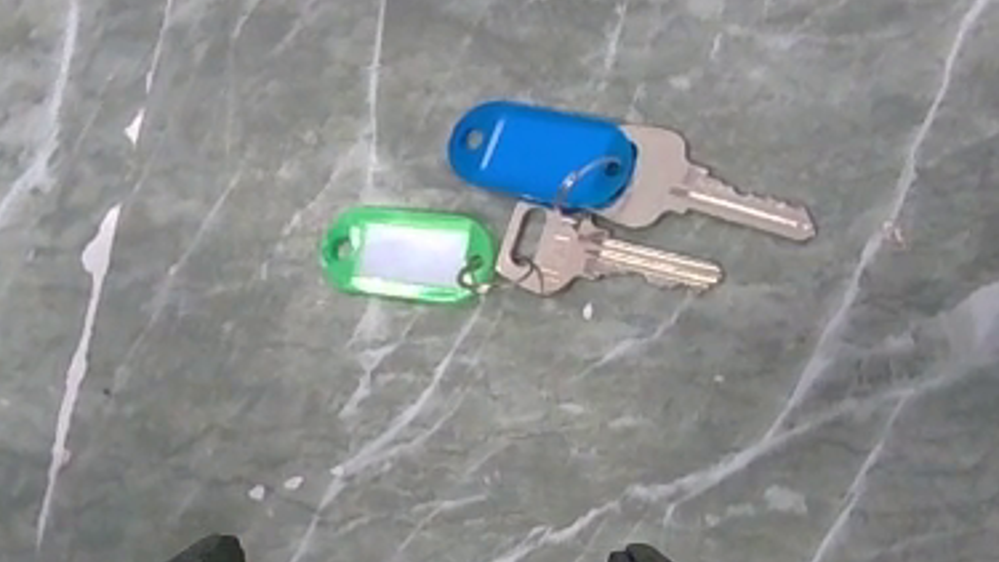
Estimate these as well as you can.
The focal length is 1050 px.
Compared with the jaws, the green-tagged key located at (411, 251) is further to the left in the image.
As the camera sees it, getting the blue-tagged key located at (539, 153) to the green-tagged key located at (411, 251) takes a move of 3 centimeters left, 2 centimeters down and 1 centimeter forward.
